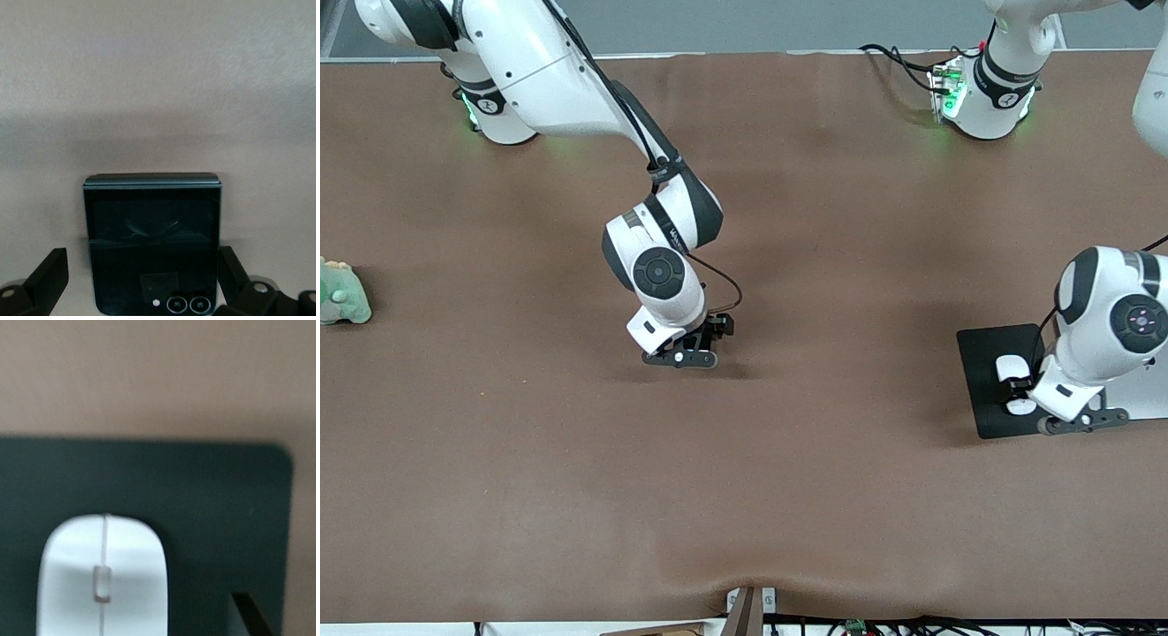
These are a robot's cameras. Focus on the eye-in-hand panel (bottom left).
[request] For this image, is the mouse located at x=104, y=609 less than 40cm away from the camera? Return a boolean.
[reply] true
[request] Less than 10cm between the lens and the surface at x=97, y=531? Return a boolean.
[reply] false
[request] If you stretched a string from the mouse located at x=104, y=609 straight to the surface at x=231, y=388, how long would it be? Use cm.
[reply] 11
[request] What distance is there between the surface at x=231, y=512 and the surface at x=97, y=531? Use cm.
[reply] 6
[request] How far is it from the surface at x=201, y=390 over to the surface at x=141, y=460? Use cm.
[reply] 4
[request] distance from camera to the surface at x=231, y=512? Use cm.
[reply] 20
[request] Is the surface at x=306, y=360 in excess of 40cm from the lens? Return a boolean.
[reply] false
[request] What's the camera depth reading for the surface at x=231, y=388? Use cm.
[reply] 20
